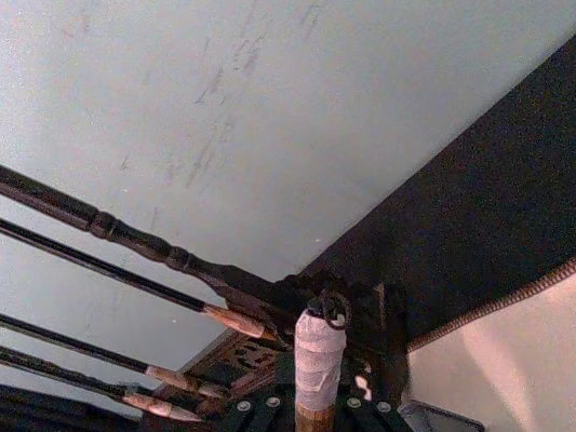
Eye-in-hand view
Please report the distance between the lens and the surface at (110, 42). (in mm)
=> Maybe 315 mm.
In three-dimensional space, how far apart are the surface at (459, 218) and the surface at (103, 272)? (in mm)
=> I'd say 228 mm.
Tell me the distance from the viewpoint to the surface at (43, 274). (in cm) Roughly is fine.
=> 57 cm.
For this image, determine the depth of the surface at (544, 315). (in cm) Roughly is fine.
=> Its depth is about 20 cm.
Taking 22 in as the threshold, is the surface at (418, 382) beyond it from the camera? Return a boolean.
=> False
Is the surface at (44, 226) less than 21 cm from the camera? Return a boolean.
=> False
